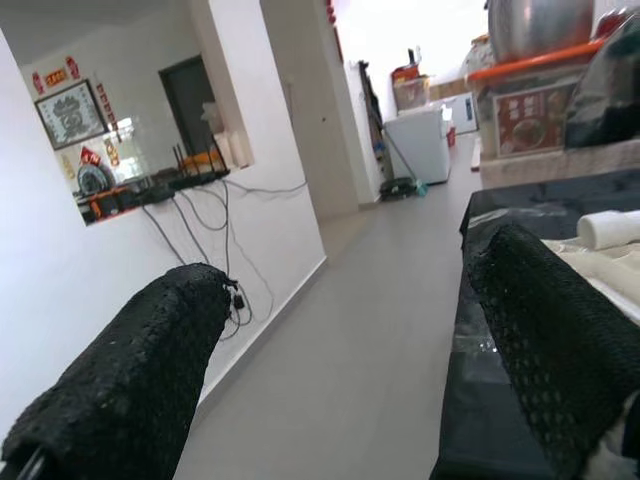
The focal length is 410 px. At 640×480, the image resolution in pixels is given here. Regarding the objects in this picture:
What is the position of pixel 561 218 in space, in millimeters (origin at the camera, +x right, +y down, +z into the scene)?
(416, -41, 710)

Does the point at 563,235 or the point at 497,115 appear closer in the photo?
the point at 563,235

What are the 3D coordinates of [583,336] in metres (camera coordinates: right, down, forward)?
(0.041, 0.015, 0.064)

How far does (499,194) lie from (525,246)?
3.030 ft

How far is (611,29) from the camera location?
111.2cm

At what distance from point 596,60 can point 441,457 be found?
47.97 inches

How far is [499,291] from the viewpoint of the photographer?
3.50 inches

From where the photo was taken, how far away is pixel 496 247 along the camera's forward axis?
93 millimetres

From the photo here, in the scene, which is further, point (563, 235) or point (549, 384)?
point (563, 235)

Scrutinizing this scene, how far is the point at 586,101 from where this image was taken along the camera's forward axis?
3.716ft

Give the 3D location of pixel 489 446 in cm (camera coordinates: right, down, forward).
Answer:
(12.8, 16.0, 31.6)

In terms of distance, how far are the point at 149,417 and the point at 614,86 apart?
1411 mm

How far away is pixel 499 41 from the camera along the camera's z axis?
124.4 cm

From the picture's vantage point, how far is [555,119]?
1.188m

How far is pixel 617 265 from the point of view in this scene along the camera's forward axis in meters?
0.475

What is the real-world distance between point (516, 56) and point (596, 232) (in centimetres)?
94.6

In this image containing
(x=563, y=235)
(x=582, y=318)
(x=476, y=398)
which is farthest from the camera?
(x=563, y=235)

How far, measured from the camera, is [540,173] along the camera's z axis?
1.218m

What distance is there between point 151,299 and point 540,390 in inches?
2.90

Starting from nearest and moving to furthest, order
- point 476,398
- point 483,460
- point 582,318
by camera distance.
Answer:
point 582,318, point 483,460, point 476,398

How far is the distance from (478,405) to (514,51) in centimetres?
120.4

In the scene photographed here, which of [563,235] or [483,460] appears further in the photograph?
[563,235]

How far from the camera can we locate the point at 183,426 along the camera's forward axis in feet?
0.245
